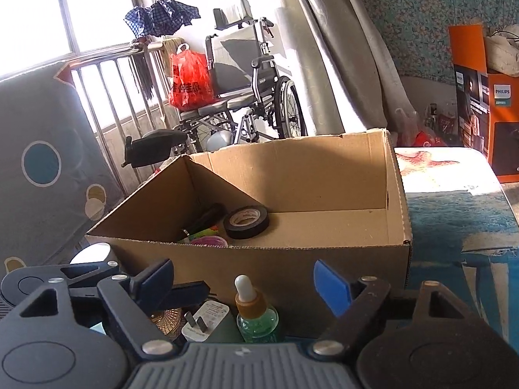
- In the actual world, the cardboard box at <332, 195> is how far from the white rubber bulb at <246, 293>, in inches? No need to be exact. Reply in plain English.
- Straight-line distance, the cardboard box at <332, 195> to the white rubber bulb at <246, 293>: 10 inches.
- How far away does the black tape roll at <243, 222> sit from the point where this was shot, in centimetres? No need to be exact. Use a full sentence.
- In this image, the depth of the black tape roll at <243, 222> is roughly 43 centimetres.
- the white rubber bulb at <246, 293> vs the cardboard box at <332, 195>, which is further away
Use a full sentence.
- Between the white rubber bulb at <246, 293> and the cardboard box at <332, 195>, the one lying at greater depth is the cardboard box.
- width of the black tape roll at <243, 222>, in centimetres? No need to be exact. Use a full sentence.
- The width of the black tape roll at <243, 222> is 6 centimetres.
